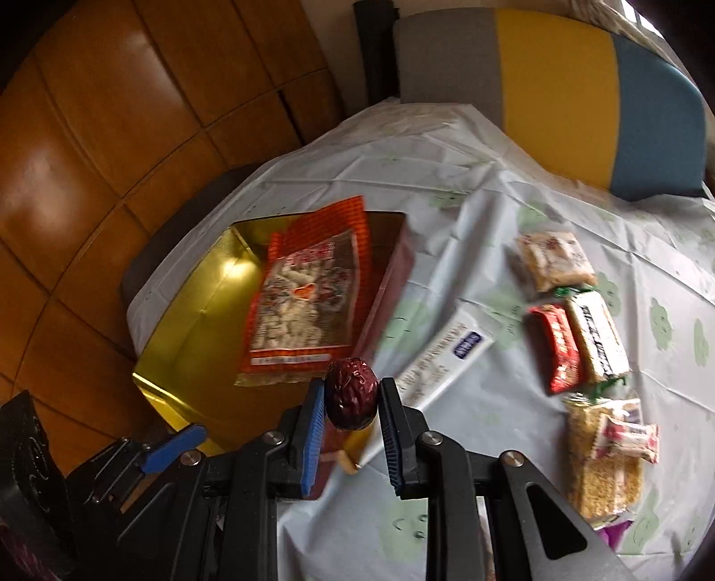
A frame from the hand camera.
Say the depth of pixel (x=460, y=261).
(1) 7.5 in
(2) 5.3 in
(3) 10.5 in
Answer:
(3)
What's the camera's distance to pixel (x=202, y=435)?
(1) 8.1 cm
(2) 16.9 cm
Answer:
(2)
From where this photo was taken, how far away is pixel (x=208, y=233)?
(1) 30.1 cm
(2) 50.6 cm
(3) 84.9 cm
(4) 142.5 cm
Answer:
(2)
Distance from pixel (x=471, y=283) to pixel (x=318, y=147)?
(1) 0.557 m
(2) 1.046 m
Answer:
(1)
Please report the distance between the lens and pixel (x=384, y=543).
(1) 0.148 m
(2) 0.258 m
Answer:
(1)
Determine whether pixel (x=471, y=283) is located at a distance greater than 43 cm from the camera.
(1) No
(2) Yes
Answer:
(1)
